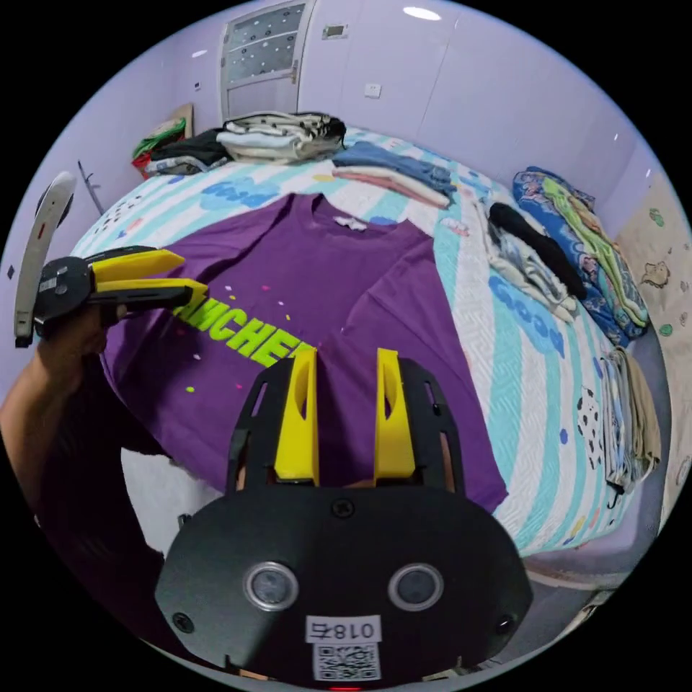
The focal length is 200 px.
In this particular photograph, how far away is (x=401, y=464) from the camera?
0.061 meters

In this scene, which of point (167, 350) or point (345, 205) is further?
point (345, 205)

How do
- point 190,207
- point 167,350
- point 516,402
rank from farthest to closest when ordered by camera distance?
1. point 190,207
2. point 516,402
3. point 167,350

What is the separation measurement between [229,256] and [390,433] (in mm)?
282

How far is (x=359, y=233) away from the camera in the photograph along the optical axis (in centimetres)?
28.2

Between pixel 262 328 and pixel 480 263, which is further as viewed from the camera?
pixel 480 263

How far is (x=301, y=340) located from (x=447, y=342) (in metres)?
0.160

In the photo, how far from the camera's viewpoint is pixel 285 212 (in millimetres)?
284

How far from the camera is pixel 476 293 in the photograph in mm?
280

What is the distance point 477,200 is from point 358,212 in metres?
0.523

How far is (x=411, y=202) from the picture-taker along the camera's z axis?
1.266 feet

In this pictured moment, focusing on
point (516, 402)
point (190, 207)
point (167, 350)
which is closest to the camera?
point (167, 350)

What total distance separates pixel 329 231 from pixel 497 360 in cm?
30.3

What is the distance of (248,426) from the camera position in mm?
73

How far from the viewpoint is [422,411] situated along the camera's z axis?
0.262ft

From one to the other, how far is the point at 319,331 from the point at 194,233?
0.290 meters

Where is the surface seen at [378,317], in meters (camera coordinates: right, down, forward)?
(0.032, -0.038, 0.215)

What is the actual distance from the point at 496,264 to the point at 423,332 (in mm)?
281

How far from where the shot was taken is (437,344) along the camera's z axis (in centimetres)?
21.2

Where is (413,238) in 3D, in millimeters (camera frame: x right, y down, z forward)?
(105, -185, 290)

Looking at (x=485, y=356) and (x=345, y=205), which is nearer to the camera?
(x=485, y=356)

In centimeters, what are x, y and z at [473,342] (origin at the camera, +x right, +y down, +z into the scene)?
(16.2, -1.4, 23.5)

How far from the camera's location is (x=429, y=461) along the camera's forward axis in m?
0.062
